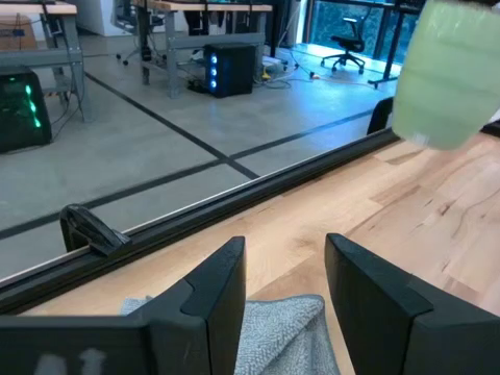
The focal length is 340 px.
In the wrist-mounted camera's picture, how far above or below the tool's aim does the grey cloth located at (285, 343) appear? 116 millimeters down
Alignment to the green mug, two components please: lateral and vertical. 146 millimeters to the right; 73 millimeters up
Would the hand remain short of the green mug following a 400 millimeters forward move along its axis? Nope
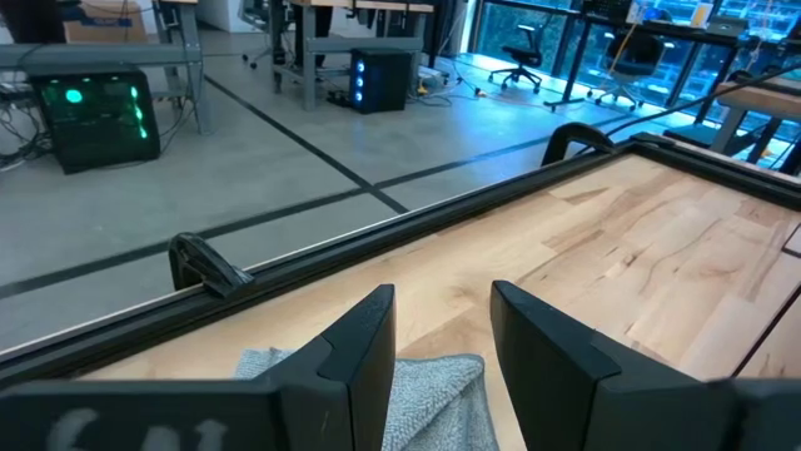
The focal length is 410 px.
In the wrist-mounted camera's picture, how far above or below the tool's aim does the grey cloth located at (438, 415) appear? 117 millimeters down
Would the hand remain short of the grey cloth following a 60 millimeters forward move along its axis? Yep
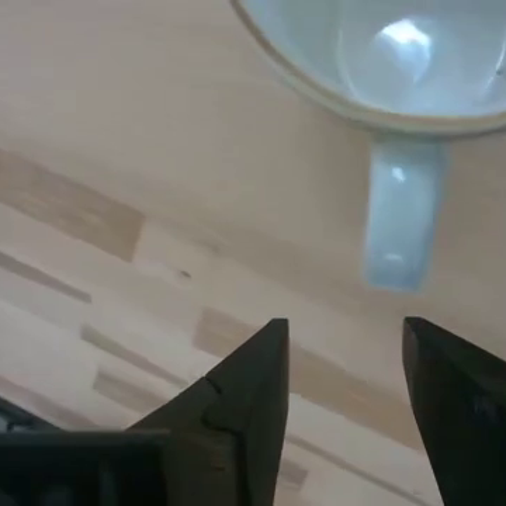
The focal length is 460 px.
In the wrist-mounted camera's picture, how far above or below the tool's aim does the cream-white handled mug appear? 66 millimeters up
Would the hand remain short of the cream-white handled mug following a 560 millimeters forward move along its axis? Nope
